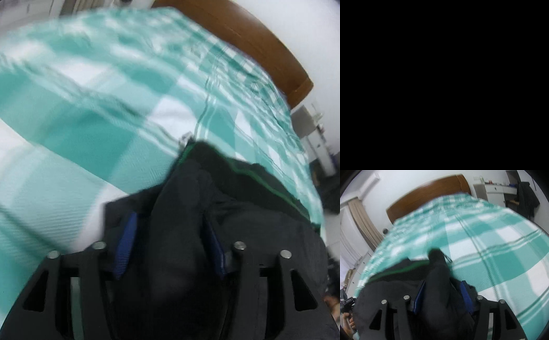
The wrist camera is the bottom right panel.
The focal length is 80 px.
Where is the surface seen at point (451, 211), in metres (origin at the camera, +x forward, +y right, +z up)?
(0.639, 0.084, 0.453)

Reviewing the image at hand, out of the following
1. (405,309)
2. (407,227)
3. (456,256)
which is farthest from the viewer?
(407,227)

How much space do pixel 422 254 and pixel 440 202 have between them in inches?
44.70

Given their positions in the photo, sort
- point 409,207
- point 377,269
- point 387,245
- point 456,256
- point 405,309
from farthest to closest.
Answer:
point 409,207, point 387,245, point 377,269, point 456,256, point 405,309

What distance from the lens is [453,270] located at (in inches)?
7.60

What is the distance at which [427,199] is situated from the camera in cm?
123.6

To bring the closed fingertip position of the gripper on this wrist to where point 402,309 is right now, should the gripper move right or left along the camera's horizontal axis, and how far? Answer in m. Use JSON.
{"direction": "left", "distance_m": 0.037}

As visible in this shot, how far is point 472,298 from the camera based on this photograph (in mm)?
71

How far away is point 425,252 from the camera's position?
29.8 centimetres

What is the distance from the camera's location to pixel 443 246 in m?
0.28

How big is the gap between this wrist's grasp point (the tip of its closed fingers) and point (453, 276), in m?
0.06

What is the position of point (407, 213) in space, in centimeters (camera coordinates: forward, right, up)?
(140.6, -77.9, 103.4)

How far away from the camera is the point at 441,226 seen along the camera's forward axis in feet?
1.39

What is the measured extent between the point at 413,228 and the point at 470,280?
67.6cm

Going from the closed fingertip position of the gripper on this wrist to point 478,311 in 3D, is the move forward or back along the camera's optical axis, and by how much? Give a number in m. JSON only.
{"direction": "back", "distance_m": 0.075}

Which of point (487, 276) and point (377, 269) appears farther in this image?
point (377, 269)

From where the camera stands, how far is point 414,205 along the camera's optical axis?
130.7cm

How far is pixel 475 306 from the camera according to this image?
6.2 cm

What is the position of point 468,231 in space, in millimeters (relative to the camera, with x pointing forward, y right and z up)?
(290, 100, 115)

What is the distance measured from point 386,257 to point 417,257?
298 mm

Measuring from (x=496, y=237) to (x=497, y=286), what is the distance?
16.2cm

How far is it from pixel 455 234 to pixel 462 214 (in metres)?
0.28

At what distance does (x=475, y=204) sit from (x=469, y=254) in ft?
2.22

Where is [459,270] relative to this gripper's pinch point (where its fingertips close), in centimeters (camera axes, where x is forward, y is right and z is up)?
(5.6, 3.9, 1.3)

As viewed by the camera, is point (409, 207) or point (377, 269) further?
point (409, 207)

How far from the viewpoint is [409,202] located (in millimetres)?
1264

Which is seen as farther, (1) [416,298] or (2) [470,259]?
(2) [470,259]
